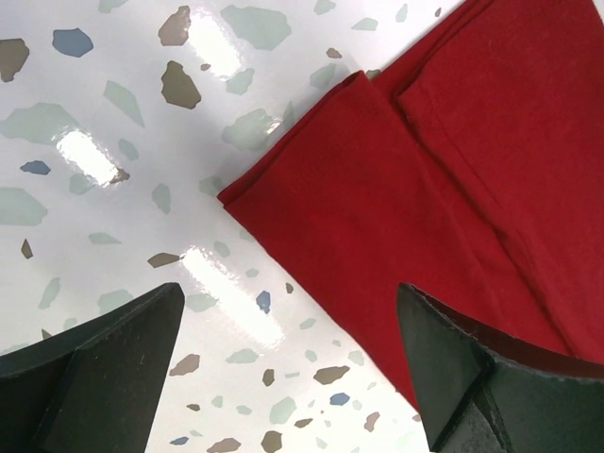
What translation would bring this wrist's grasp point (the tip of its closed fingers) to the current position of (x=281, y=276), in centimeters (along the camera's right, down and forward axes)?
(-0.8, 0.4, 8.0)

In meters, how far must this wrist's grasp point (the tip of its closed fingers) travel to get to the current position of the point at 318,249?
0.08

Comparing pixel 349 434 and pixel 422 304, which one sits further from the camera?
pixel 349 434

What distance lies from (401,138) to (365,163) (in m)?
0.03

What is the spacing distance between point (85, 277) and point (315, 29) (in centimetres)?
18.0

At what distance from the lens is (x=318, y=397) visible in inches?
10.45

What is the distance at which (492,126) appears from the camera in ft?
0.77

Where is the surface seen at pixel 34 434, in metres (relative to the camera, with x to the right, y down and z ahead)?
(-0.050, 0.038, 0.067)

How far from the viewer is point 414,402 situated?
29.2 cm

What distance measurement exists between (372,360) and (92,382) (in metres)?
0.22

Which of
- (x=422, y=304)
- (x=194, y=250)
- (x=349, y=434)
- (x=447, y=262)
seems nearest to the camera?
(x=422, y=304)

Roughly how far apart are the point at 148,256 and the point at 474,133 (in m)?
0.21

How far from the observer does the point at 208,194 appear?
0.20 metres

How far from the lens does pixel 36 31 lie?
159 mm

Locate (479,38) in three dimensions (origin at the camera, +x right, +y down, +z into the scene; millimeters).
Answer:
(100, -112, 212)

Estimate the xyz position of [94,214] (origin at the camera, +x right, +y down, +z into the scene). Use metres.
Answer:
(-0.110, -0.008, 0.188)

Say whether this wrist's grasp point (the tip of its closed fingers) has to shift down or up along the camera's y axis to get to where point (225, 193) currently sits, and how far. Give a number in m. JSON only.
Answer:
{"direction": "up", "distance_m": 0.044}

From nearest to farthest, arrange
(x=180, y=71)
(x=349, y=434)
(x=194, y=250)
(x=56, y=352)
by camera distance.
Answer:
(x=56, y=352)
(x=180, y=71)
(x=194, y=250)
(x=349, y=434)

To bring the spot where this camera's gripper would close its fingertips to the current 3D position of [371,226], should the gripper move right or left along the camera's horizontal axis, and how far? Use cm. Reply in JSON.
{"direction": "right", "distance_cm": 4.8}

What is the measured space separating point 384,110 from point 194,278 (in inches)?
5.66

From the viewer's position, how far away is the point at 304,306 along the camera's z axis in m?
0.24

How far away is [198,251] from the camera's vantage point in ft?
0.69

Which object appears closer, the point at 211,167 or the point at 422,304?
the point at 422,304

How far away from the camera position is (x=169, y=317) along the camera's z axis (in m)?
0.13

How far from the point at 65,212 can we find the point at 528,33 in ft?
0.92

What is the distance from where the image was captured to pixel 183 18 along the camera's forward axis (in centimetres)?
17.3

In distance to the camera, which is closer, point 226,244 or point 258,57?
point 258,57
